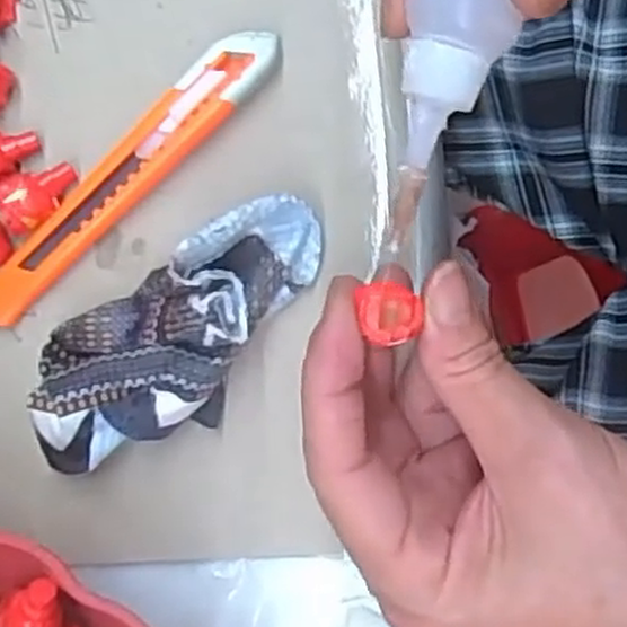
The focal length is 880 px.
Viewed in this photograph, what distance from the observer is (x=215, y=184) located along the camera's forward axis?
27.9cm

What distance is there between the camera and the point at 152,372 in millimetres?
252

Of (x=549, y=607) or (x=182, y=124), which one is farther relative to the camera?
(x=182, y=124)

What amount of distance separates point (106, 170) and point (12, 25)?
0.204 ft

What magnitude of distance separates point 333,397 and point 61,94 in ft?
0.49

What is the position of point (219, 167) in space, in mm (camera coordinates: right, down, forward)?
(-30, -46, 279)

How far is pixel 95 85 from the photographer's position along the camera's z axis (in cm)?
28.6

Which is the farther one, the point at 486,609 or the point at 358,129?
the point at 358,129

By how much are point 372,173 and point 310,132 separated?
24 mm

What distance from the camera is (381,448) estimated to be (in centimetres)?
24.1

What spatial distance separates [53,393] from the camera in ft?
0.84

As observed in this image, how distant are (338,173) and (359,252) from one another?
0.03 m

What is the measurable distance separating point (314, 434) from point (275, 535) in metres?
0.07

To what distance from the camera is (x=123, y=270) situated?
279mm

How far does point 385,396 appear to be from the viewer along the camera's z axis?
0.25 metres

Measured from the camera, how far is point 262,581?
264mm

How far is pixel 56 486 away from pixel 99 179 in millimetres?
93

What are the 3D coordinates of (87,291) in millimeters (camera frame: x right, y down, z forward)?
(-70, -7, 280)

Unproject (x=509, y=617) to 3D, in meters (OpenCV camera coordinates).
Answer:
(0.045, 0.070, 0.204)

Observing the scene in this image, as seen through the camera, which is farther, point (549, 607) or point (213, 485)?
point (213, 485)

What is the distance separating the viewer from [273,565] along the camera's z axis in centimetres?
26.5
